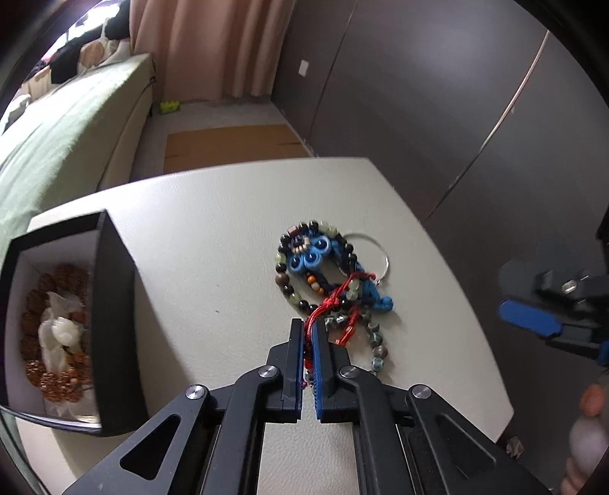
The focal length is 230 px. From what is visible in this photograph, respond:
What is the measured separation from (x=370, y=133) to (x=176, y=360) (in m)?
0.821

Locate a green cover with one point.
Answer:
(65,130)

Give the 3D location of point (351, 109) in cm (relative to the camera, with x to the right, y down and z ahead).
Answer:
(17.1, -58.6, 73.3)

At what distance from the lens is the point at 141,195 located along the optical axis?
172 mm

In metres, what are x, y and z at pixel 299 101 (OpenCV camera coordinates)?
(-0.035, -0.867, 1.031)

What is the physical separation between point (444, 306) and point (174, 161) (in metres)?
1.061

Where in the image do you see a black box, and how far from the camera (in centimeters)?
(110, 305), 9.0 centimeters

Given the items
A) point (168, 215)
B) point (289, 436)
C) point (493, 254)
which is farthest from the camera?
point (493, 254)

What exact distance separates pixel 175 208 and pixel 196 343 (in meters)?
0.116

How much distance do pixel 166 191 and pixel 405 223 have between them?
239 millimetres

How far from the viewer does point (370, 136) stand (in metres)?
0.700

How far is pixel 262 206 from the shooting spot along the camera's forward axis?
19.7 cm

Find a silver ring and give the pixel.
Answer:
(375, 251)

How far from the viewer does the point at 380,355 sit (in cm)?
14.7

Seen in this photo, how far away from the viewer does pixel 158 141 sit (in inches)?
34.77

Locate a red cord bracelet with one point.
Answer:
(331, 305)

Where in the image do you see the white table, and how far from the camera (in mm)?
[213, 236], 170 mm

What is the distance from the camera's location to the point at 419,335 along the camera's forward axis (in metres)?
0.166

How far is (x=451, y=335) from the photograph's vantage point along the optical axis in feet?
0.562

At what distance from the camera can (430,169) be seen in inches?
20.92

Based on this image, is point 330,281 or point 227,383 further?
point 330,281

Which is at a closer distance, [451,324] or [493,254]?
[451,324]
